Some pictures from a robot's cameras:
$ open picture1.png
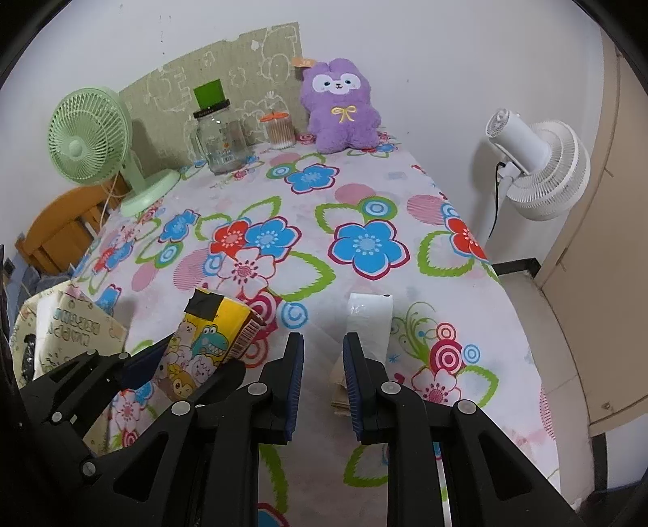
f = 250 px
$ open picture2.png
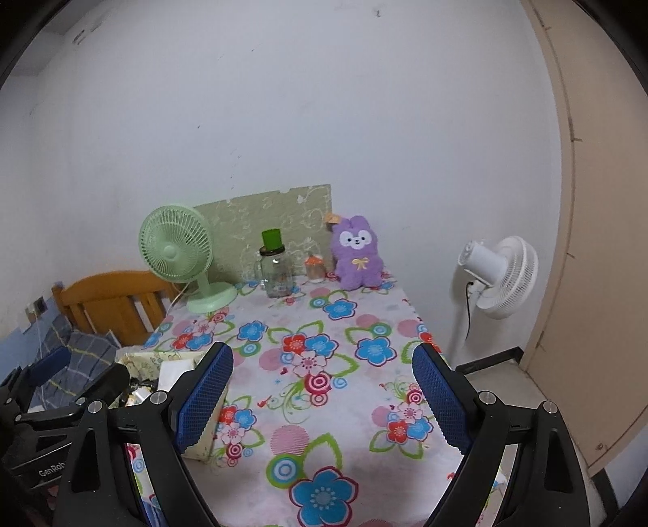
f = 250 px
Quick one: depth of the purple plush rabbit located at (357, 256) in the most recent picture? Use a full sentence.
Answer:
The camera depth at the purple plush rabbit located at (357, 256) in the most recent picture is 684 mm.
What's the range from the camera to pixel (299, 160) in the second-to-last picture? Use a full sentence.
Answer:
The estimated depth of pixel (299, 160) in the second-to-last picture from the camera is 410 mm.
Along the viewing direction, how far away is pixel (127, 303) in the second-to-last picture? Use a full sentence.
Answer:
Pixel (127, 303) in the second-to-last picture sits 252 mm from the camera.
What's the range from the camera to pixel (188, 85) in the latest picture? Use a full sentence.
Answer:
Judging by eye, pixel (188, 85) in the latest picture is 531 mm from the camera.
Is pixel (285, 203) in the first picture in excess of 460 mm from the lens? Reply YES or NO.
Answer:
NO
